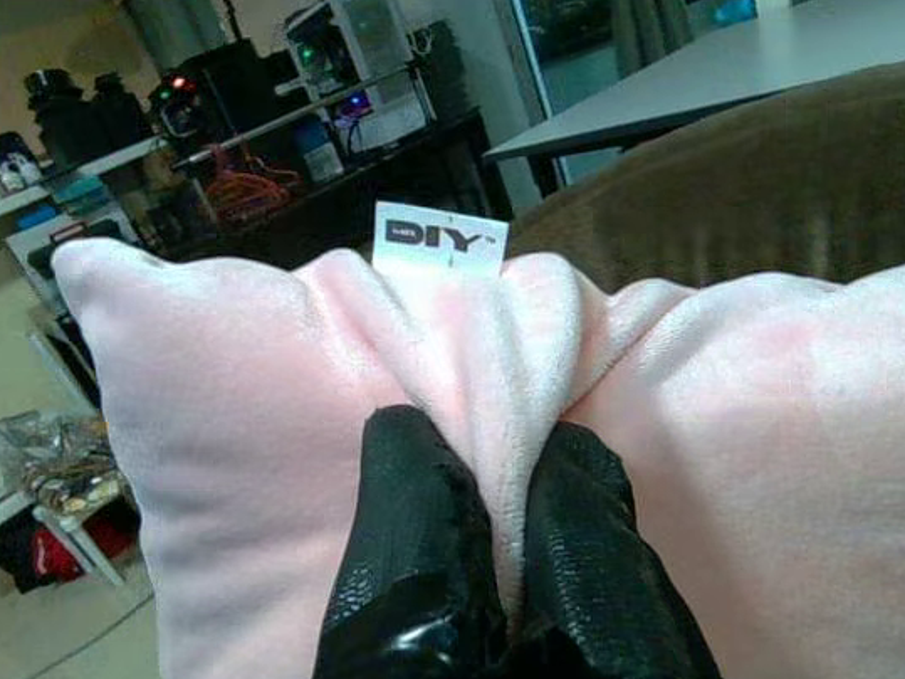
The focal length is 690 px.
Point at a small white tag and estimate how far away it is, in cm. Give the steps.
Pixel: (418, 239)
Opposite edges: (376, 237), (504, 247)
Apparent size = √((504 - 376)² + (247 - 237)²) = 128 px
Physical size ≈ 2.4 cm
Distance = focal length × physical size / apparent size = 690 × 2.4 / 128 = 12.9 cm
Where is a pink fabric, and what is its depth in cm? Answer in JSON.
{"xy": [784, 415], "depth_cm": 10.4}
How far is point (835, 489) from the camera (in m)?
0.100
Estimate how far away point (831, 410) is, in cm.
10.2
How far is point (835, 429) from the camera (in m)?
0.101
